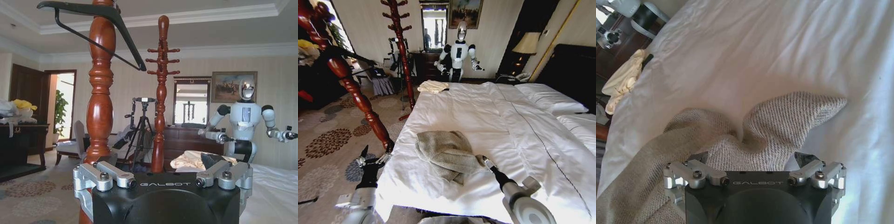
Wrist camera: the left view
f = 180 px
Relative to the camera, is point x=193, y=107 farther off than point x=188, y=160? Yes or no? yes
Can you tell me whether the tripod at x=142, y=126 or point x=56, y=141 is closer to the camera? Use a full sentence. When the tripod at x=142, y=126 and point x=56, y=141 are compared by distance to the camera, the closer is the tripod at x=142, y=126.
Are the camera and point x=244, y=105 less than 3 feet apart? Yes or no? no
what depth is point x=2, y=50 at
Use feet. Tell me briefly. Point x=2, y=50 sits 12.7 feet from the camera.
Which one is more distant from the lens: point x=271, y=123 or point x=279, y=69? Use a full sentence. Of point x=271, y=123 and point x=279, y=69, the more remote from the camera is point x=279, y=69.
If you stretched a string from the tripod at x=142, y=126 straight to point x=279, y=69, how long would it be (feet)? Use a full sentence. The distance from the tripod at x=142, y=126 to point x=279, y=69 is 9.4 feet.
